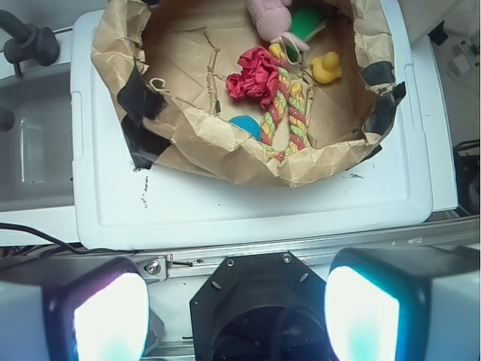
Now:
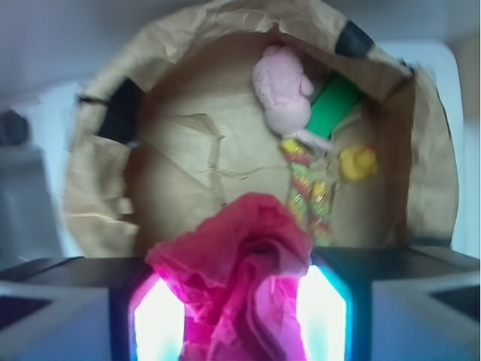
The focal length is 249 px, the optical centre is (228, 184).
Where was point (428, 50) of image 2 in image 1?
out of view
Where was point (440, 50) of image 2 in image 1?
out of view
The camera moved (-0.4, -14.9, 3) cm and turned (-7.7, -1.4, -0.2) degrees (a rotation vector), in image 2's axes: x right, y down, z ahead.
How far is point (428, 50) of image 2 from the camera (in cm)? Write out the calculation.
Same point in image 1: out of view, so can't triangulate
Estimated depth ≈ 23.7 cm
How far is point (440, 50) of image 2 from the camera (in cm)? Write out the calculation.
Same point in image 1: out of view, so can't triangulate
Estimated depth ≈ 23.6 cm
